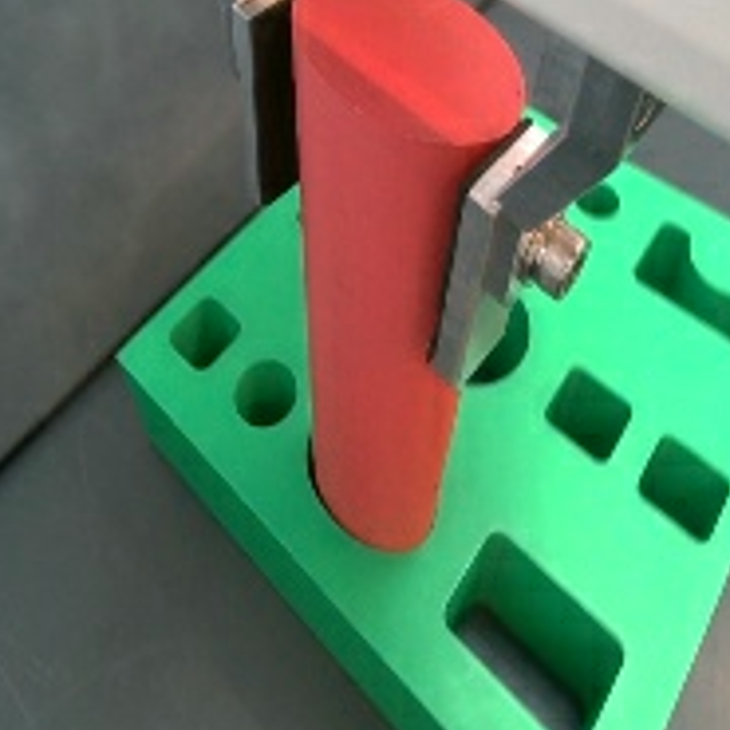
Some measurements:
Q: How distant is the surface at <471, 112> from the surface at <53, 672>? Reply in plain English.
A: Just about 24 cm.
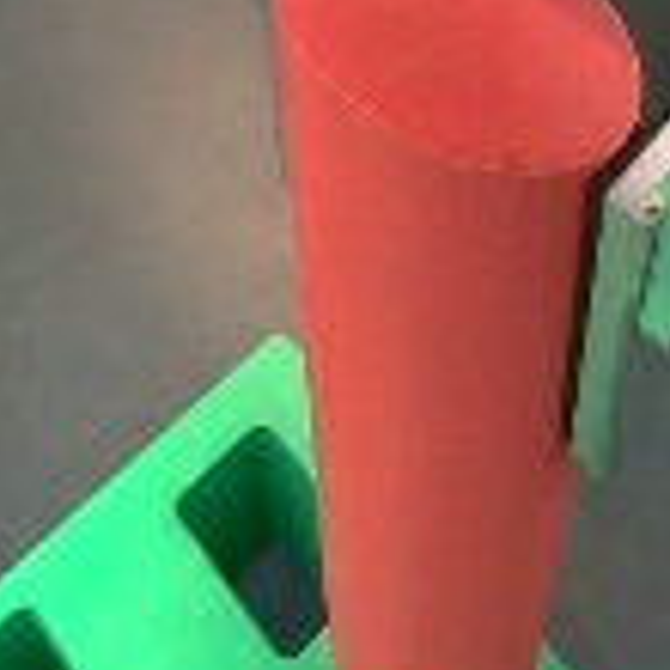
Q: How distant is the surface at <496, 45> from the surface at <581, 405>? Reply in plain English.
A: Just about 4 cm.
